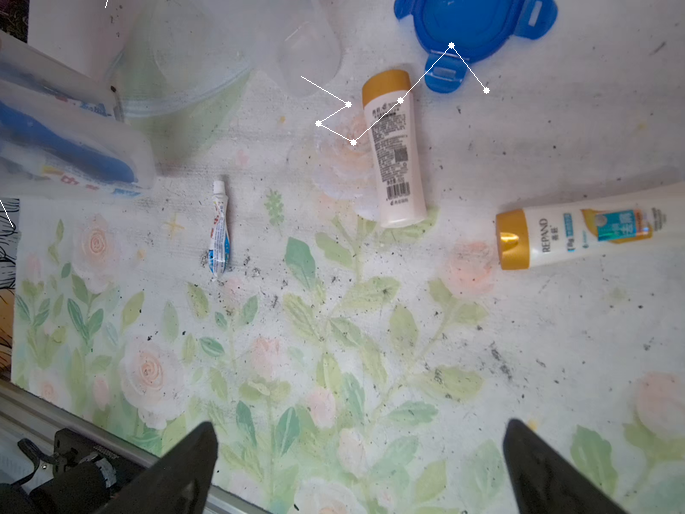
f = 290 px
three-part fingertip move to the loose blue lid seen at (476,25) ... right 9 cm, then up 15 cm, then forward 23 cm
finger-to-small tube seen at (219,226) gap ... 27 cm
